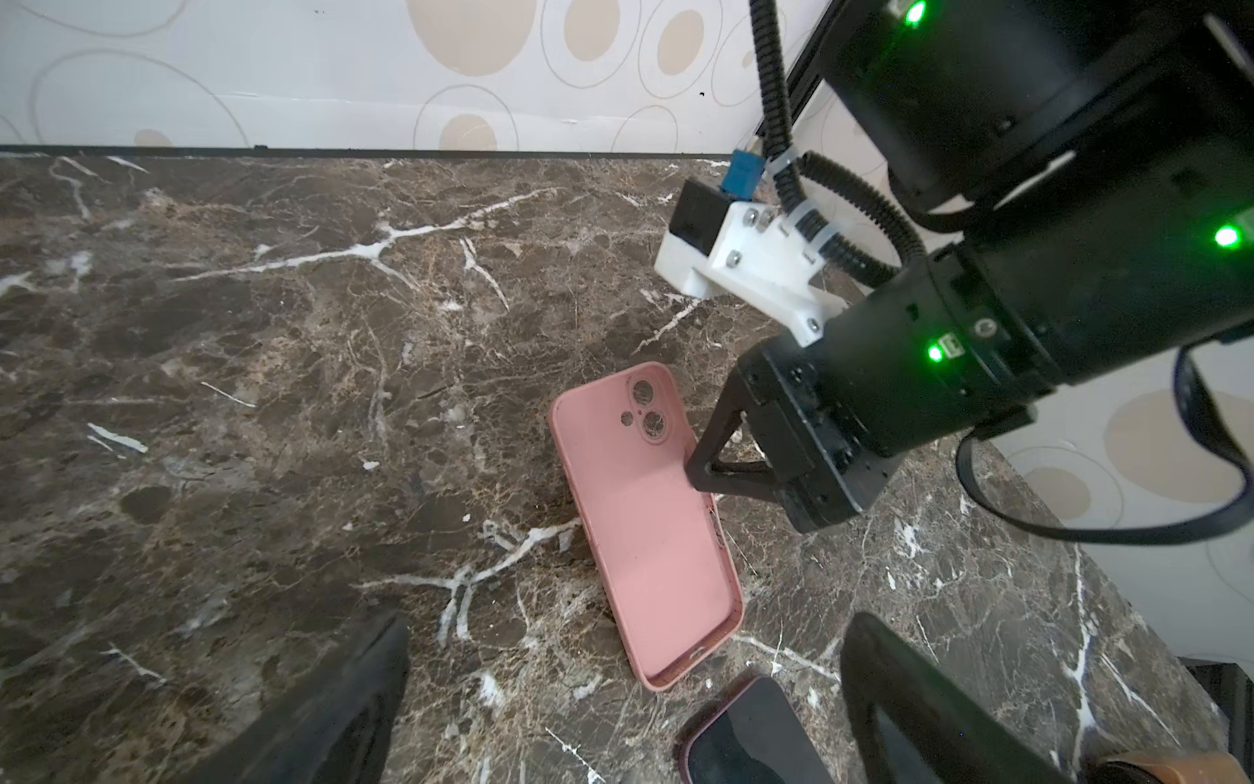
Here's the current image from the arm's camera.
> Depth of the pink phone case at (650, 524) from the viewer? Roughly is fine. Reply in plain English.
It's 24 cm away.
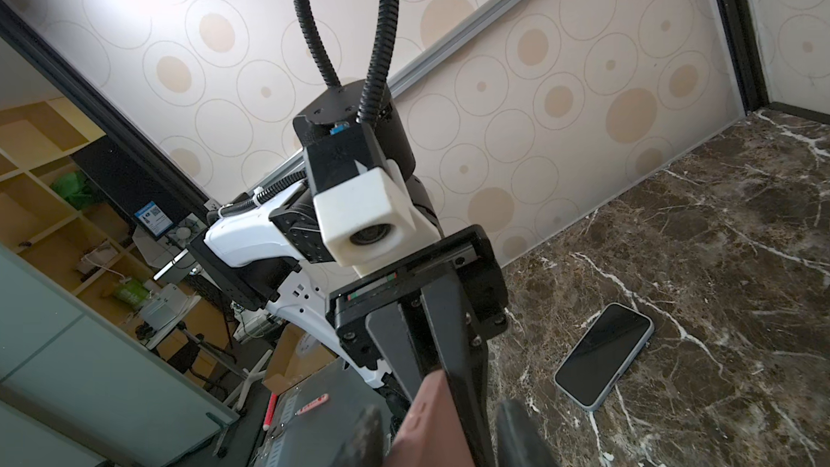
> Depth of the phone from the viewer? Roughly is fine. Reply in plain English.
It's 52 cm away.
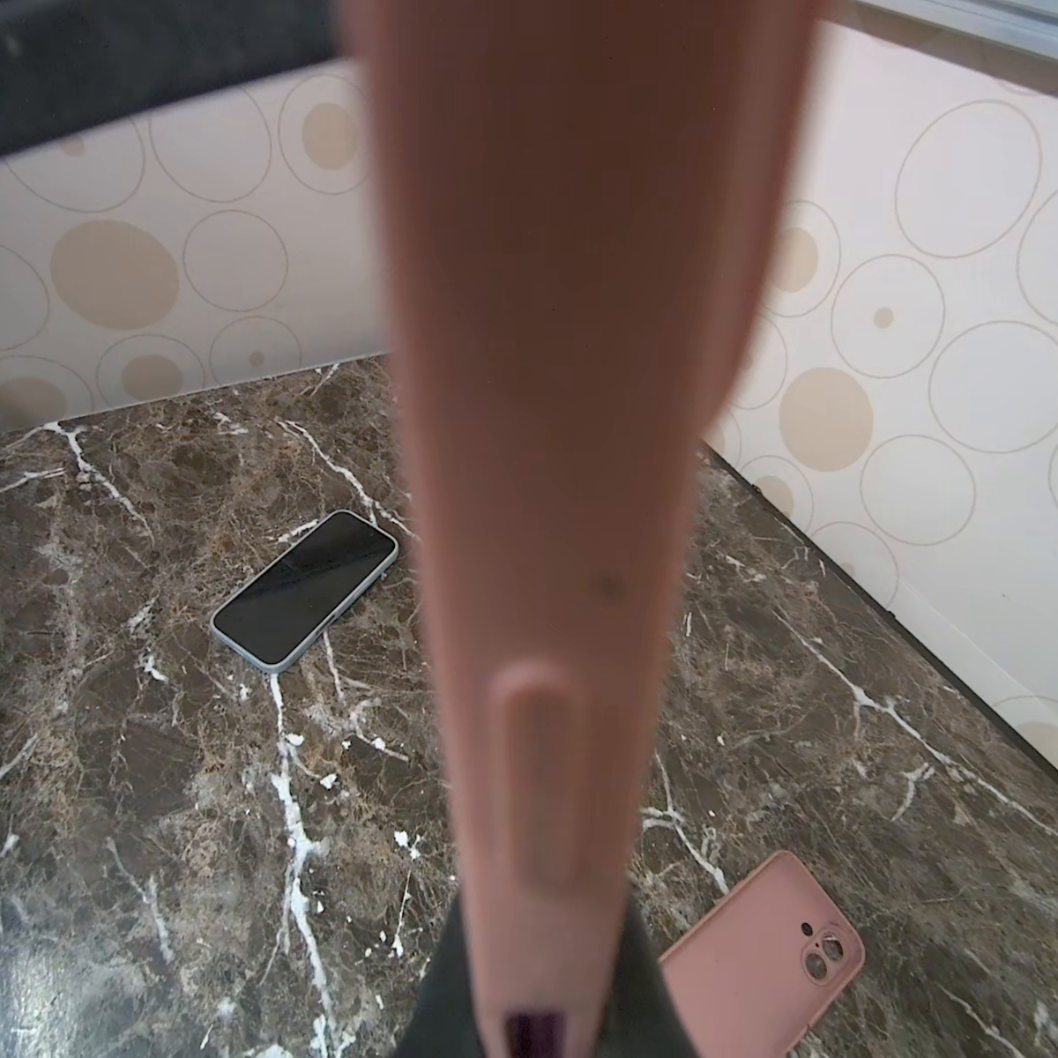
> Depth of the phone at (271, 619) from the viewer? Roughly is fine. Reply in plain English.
It's 47 cm away.
